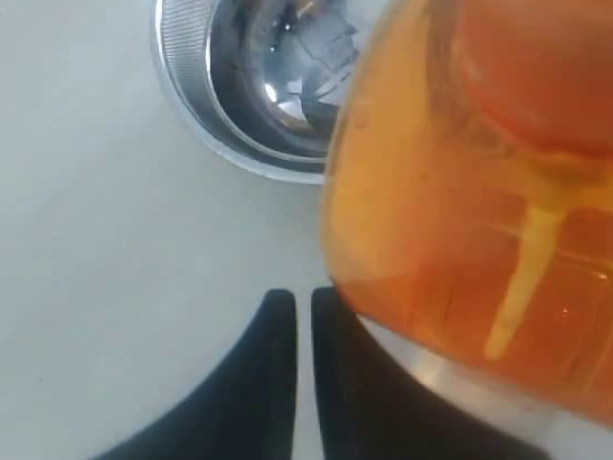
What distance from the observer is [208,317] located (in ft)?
1.042

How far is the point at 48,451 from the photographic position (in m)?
0.320

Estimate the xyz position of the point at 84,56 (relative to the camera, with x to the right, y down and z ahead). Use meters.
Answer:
(-0.175, -0.137, 0.432)

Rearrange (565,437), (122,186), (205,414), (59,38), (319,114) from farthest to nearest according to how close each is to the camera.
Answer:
(59,38)
(122,186)
(319,114)
(565,437)
(205,414)

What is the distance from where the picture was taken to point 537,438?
0.246 metres

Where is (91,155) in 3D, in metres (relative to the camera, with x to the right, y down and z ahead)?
(-0.154, -0.054, 0.392)

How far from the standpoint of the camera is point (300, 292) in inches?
12.00

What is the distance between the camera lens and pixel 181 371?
31.1 cm

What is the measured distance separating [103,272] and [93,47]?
0.192 m

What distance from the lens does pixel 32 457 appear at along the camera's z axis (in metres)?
0.322

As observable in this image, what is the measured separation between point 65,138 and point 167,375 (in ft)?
0.665

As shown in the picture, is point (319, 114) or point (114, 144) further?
point (114, 144)

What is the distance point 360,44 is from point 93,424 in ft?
0.870

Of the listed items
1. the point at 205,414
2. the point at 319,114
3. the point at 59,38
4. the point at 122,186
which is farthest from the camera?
the point at 59,38

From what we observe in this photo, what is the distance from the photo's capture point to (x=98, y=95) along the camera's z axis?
1.350 ft

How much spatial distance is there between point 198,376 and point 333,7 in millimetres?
224

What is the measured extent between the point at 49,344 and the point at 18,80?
231 millimetres

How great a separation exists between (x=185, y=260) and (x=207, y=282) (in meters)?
0.023

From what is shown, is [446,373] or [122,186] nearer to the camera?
[446,373]

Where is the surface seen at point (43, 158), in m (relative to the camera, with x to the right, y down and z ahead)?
(-0.195, -0.053, 0.407)

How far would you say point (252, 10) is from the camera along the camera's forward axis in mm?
308

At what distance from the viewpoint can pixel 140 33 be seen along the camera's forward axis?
0.421 m

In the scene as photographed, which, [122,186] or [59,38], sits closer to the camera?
[122,186]
